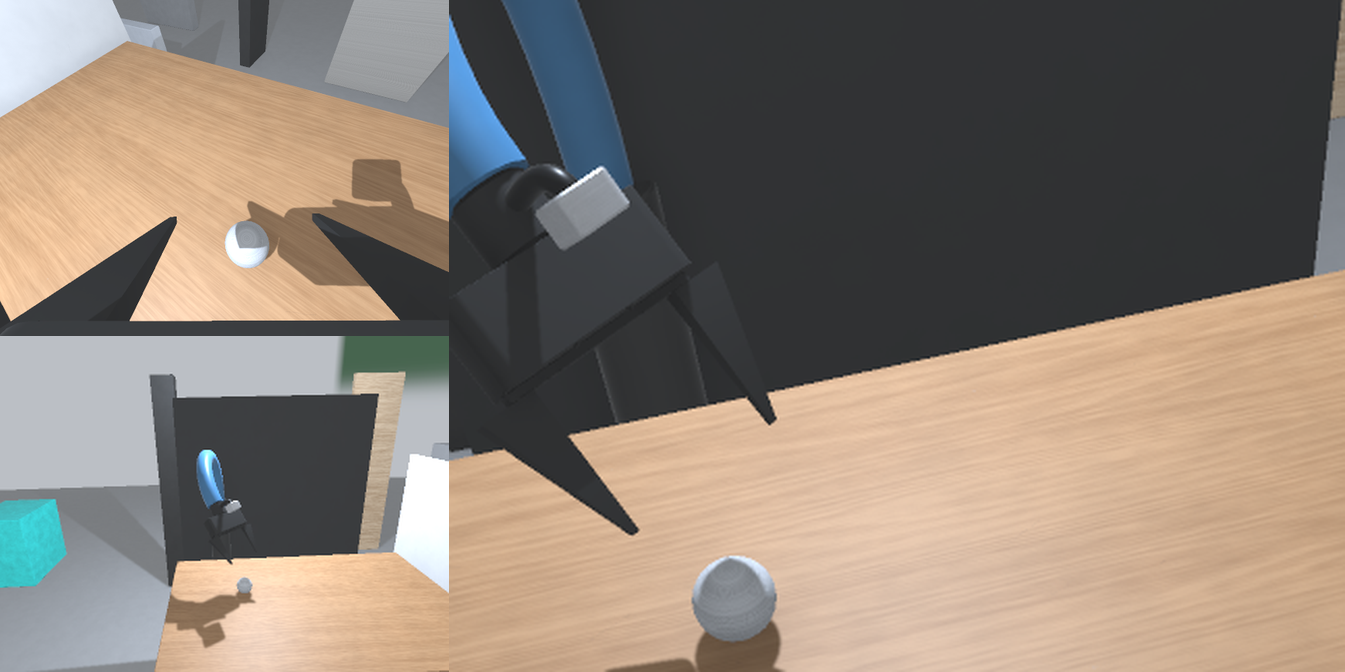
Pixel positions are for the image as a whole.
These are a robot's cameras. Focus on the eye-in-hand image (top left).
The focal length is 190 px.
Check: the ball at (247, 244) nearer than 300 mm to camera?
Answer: yes
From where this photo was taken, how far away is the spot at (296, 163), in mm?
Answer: 288
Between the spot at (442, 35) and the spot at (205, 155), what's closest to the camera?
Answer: spot at (205, 155)
